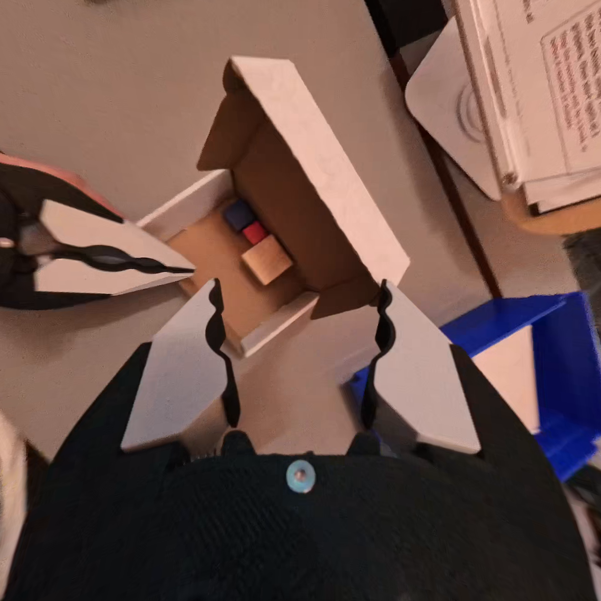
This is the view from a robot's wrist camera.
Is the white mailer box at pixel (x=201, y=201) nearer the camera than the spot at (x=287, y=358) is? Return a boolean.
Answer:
true
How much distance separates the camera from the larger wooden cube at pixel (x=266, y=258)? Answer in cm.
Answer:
Roughly 26.3 cm from the viewpoint.
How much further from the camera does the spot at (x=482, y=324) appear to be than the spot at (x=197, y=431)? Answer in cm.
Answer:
by 25.9 cm
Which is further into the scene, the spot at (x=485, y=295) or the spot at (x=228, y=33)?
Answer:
Probably the spot at (x=485, y=295).
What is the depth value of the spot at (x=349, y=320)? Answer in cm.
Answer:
Roughly 33.7 cm from the viewpoint.
